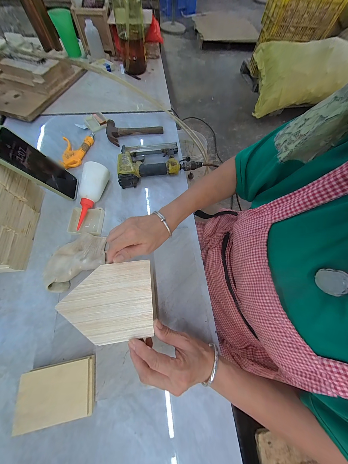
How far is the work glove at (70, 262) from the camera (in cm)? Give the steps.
Endpoints: (44, 283), (106, 239)
Physical size ≈ 17.2 cm
Size in the image = √((106 - 44)² + (283 - 239)²) = 76 px
Focal length ≈ 150 px
Distance = focal length · physical size / size in the image = 150 · 17.2 / 76 = 33.9 cm
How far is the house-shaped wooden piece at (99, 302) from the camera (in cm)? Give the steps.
Endpoints: (55, 307), (155, 306)
Physical size ≈ 16.3 cm
Size in the image = √((155 - 55)² + (307 - 306)²) = 100 px
Distance = focal length · physical size / size in the image = 150 · 16.3 / 100 = 24.4 cm
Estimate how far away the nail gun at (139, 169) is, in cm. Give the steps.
Endpoints: (117, 172), (203, 164)
Physical size ≈ 26.0 cm
Size in the image = √((203 - 117)² + (172 - 164)²) = 86 px
Distance = focal length · physical size / size in the image = 150 · 26.0 / 86 = 45.3 cm
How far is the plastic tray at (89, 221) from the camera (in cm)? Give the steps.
Endpoints: (69, 221), (103, 221)
Physical size ≈ 8.8 cm
Size in the image = 103 - 69 = 34 px
Distance = focal length · physical size / size in the image = 150 · 8.8 / 34 = 38.8 cm
